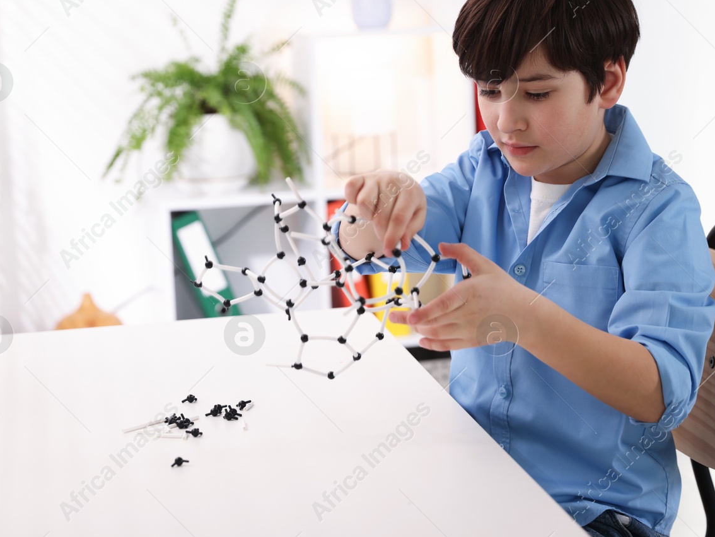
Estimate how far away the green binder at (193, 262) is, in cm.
245.7
